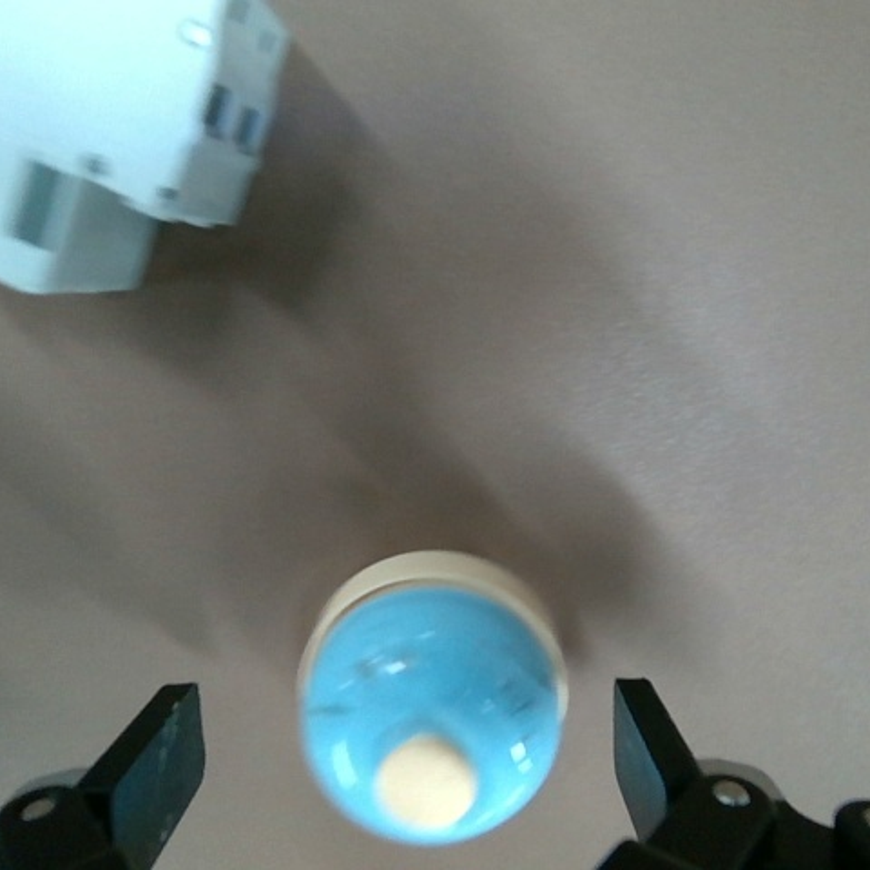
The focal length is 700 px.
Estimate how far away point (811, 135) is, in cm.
14.8
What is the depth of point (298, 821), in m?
0.190
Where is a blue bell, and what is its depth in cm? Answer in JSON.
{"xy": [434, 720], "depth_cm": 13.9}
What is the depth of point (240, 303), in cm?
16.0
